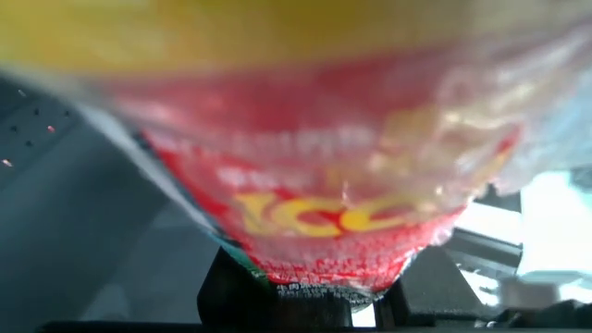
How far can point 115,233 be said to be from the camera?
28.2cm

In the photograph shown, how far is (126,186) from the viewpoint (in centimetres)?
31.2

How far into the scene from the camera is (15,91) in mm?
277
